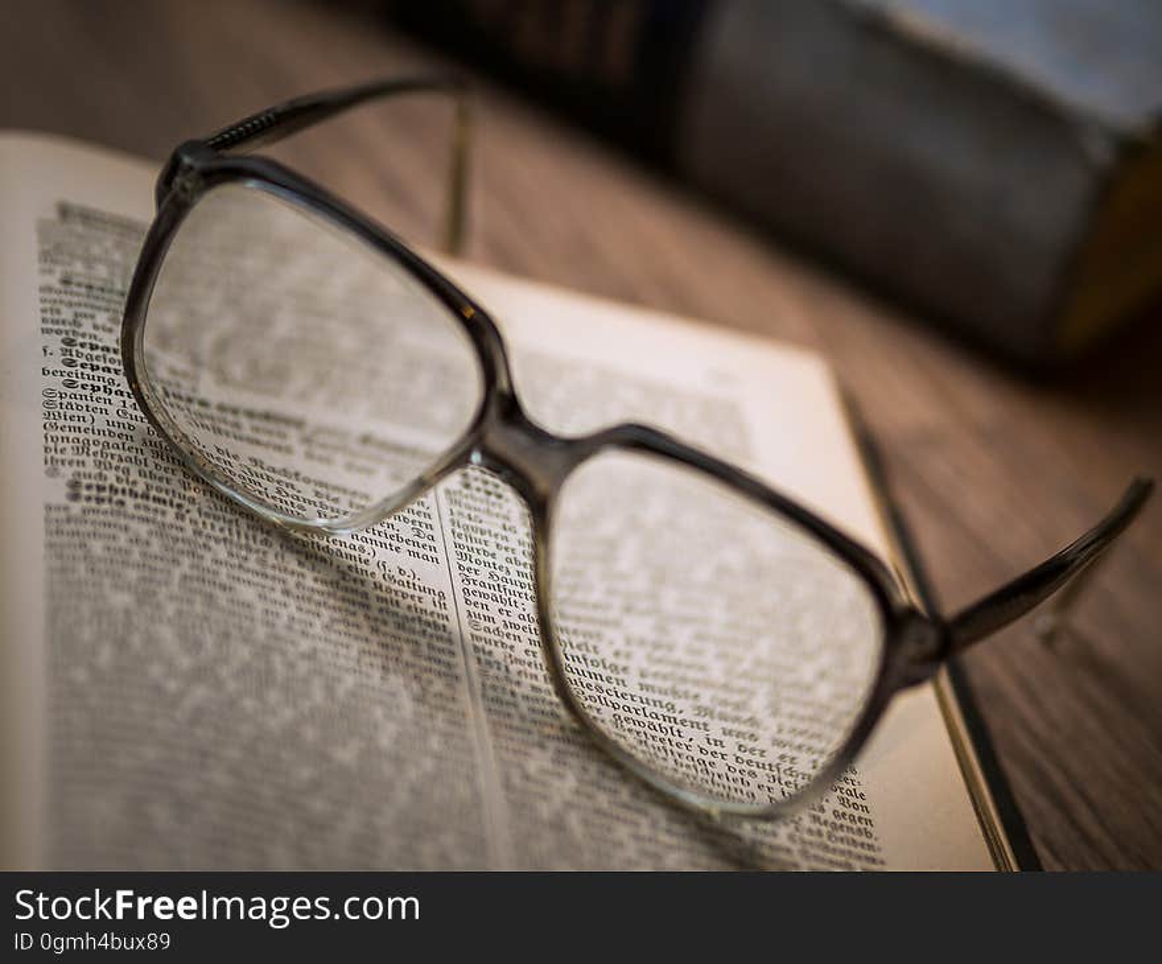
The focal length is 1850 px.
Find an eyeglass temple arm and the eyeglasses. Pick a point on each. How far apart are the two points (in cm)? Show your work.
Eyeglass temple arm: at (343, 102), depth ≈ 33.9 cm
Eyeglasses: at (613, 509), depth ≈ 33.5 cm
Difference in the image plane ≈ 8.9 cm
Depth difference = 33.9 - 33.5 = 0.4 cm
Distance = √(difference in the image plane² + depth difference²) = √(8.9² + 0.4²) = 8.9 cm
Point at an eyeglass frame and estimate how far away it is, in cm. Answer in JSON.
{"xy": [548, 450], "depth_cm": 28.9}
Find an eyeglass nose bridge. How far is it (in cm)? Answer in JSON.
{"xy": [523, 452], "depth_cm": 29.1}
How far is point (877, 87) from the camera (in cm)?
40.1
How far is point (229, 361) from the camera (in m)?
0.329
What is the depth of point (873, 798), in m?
0.287
